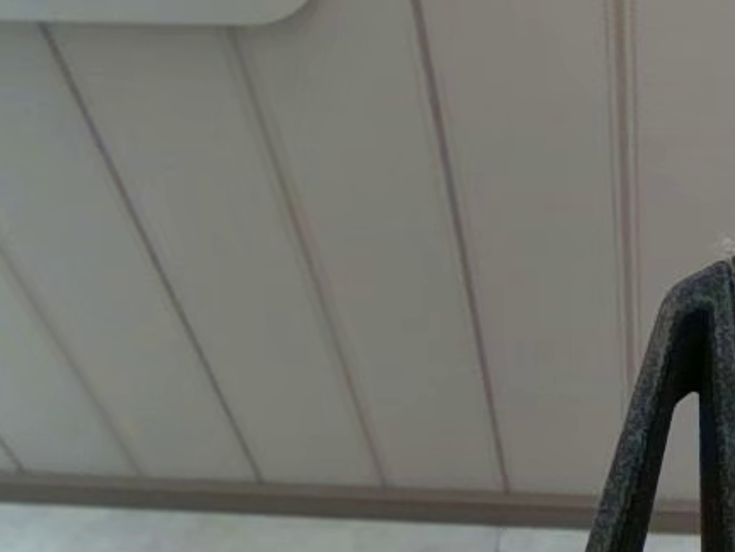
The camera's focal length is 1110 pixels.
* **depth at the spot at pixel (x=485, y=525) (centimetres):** 108.0
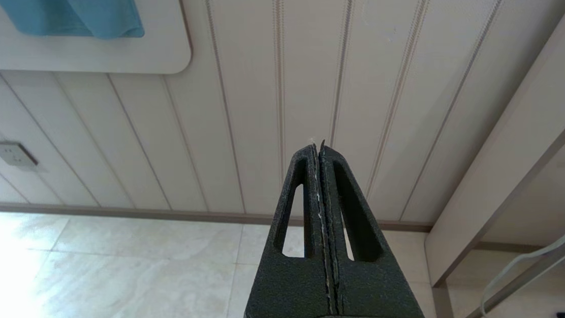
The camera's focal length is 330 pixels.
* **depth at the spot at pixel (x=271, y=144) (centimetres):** 74.0
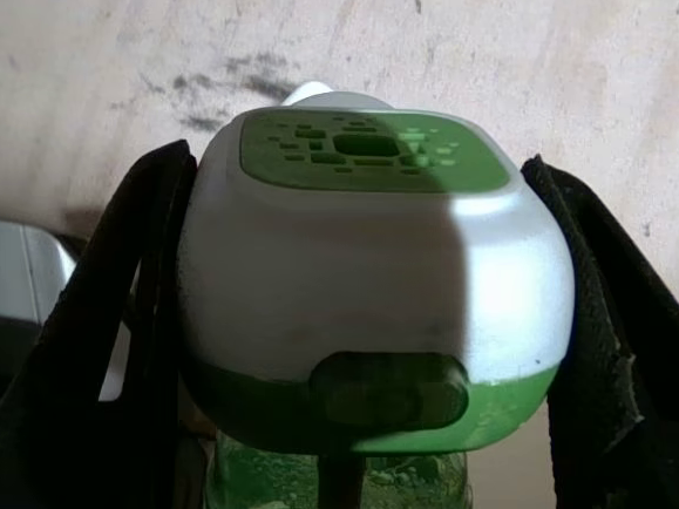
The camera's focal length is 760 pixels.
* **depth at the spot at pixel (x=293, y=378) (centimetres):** 8.7
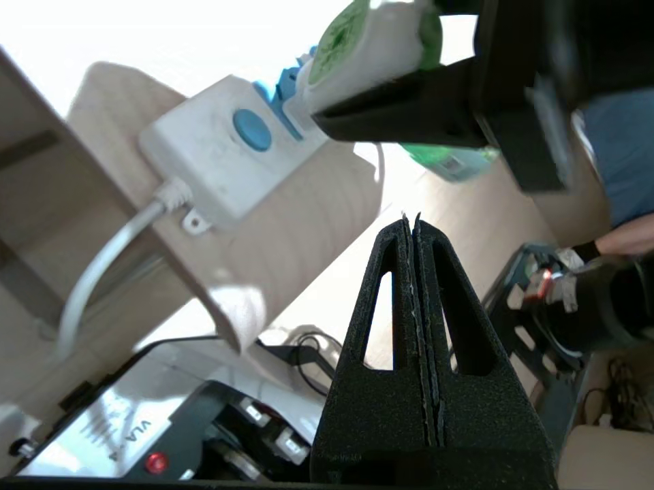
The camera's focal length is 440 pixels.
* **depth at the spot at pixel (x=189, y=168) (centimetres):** 19.7
